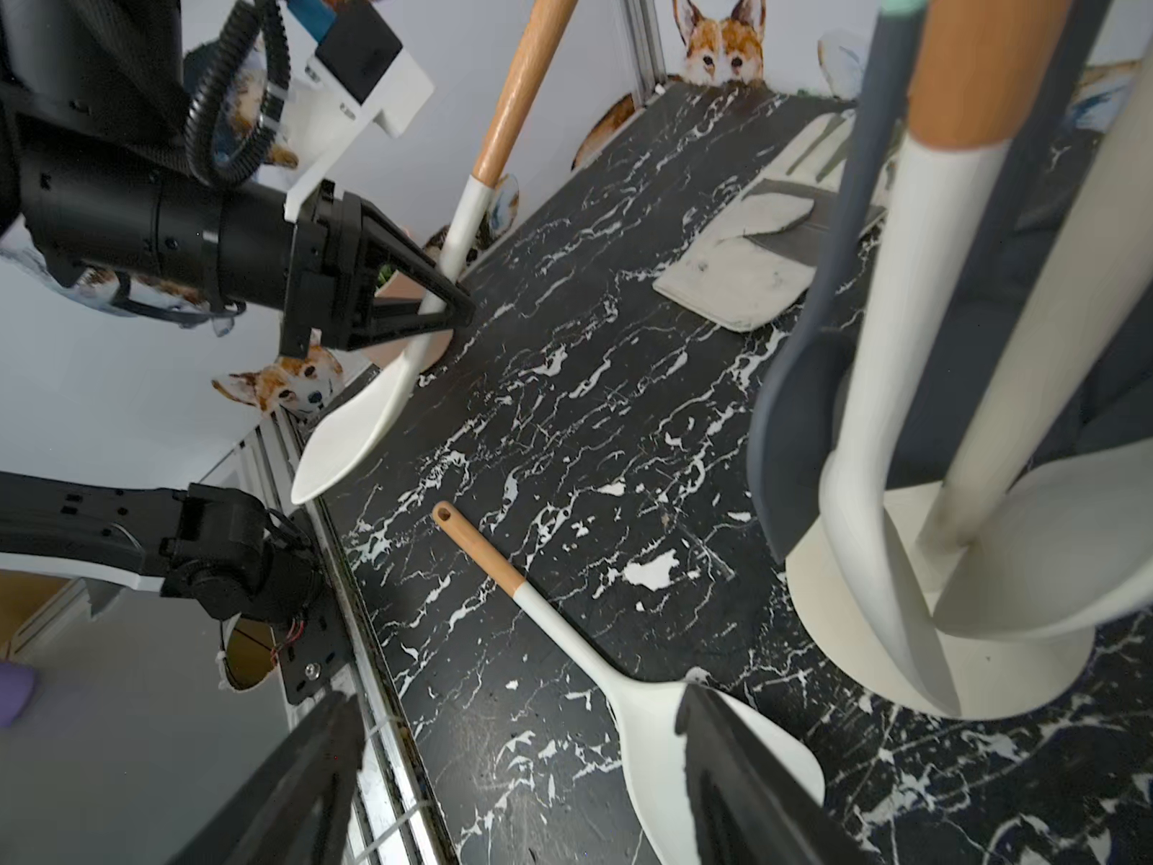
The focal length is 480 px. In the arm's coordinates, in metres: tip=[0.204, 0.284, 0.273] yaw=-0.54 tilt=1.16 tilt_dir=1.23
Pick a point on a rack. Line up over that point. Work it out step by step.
Rack: pixel (1018, 668)
Going straight down, the gripper lands at: (710, 795)
Gap right in the image ≈ 0.166 m
Gap up in the image ≈ 0.048 m
Image right, in the arm's axes = (cos(yaw), sin(yaw)) = (cos(-0.54), sin(-0.54)) = (0.858, -0.514)
Image up, in the arm's axes = (-sin(yaw), cos(yaw)) = (0.514, 0.858)
Move = gap right * image right + gap up * image up = 0.166 * (0.858, -0.514) + 0.048 * (0.514, 0.858) = (0.167, -0.044) m
New position = tip + move = (0.204, 0.284) + (0.167, -0.044) = (0.371, 0.240) m
Length of the move = sqrt(0.167^2 + (-0.044)^2) = 0.173 m
Lined up before moving (within 0.02 m)? 0.173 >= 0.02, so no
